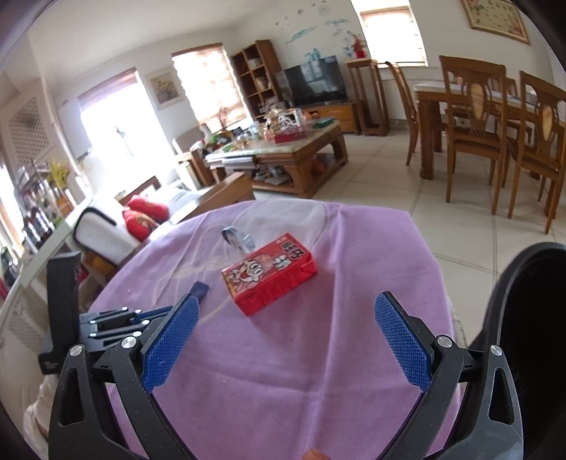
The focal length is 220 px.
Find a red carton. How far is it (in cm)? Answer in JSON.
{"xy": [269, 276], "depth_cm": 20.8}
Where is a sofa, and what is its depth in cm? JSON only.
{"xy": [106, 234], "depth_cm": 74.4}
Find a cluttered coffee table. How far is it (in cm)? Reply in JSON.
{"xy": [283, 149], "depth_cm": 161.5}
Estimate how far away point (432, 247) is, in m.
1.051
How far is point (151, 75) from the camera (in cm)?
232.5
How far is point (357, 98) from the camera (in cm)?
249.5
